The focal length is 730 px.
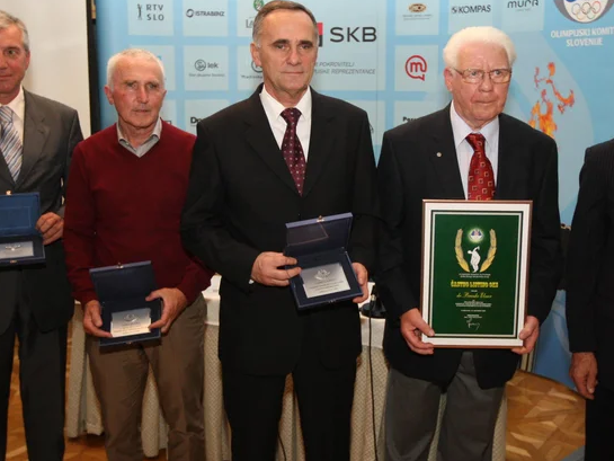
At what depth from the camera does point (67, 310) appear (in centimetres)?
282

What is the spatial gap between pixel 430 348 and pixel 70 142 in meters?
1.61

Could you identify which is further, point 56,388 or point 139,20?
point 139,20

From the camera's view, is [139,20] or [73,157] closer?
[73,157]

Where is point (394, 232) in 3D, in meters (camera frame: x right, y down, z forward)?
(0.28, 0.01, 2.33)

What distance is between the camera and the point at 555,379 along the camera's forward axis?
4859 millimetres

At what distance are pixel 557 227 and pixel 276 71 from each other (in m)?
1.01

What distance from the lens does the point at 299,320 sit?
2.24 m

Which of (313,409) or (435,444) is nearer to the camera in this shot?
(313,409)

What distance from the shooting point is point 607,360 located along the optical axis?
225 centimetres

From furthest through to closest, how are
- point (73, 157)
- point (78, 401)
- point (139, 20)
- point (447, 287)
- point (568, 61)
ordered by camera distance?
point (139, 20)
point (568, 61)
point (78, 401)
point (73, 157)
point (447, 287)

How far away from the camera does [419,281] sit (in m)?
2.27

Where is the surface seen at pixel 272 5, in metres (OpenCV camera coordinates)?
(-0.11, -0.68, 2.22)

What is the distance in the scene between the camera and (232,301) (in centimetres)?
230

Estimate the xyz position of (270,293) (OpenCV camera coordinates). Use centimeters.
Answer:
(-11, 19, 224)

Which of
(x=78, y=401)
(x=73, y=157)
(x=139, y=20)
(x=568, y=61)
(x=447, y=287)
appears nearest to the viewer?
(x=447, y=287)

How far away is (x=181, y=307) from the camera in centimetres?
255

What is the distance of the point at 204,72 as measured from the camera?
17.7ft

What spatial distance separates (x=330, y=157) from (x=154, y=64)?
30.3 inches

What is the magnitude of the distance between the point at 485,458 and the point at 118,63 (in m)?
1.83

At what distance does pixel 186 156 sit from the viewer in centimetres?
260

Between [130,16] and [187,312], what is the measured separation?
336 cm

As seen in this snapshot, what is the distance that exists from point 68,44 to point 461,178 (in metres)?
3.67
